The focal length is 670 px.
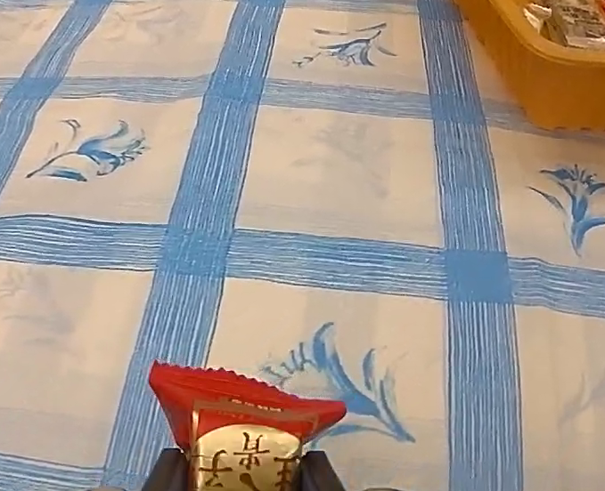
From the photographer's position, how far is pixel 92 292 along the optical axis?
0.26 m

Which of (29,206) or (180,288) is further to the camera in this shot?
(29,206)

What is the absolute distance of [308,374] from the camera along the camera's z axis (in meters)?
0.24

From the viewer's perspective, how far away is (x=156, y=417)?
0.23 metres

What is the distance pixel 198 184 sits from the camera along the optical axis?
0.989ft

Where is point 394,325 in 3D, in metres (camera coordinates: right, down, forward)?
(0.036, 0.031, 0.255)

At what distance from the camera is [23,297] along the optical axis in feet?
0.85

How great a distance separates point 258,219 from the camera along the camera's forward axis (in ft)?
0.94

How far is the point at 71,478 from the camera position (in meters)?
0.21

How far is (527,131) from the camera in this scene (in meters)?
0.34

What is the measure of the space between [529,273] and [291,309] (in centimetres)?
10.4

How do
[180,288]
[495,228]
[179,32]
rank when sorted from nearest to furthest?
[180,288] → [495,228] → [179,32]

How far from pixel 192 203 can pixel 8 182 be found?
0.315ft

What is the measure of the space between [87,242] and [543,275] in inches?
7.77

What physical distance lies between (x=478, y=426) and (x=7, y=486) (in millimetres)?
170

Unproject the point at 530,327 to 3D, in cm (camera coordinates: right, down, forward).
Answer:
(9.2, 3.2, 25.6)

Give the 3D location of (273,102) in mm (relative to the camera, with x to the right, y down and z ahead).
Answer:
(-14, -75, 342)

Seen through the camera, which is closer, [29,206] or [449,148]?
[29,206]

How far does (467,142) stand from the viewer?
32.6 centimetres

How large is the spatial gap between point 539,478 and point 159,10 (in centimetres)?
35.1

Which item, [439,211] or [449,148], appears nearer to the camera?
[439,211]

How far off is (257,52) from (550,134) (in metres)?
0.17

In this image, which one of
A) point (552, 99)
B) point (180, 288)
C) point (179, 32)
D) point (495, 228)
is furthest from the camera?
point (179, 32)
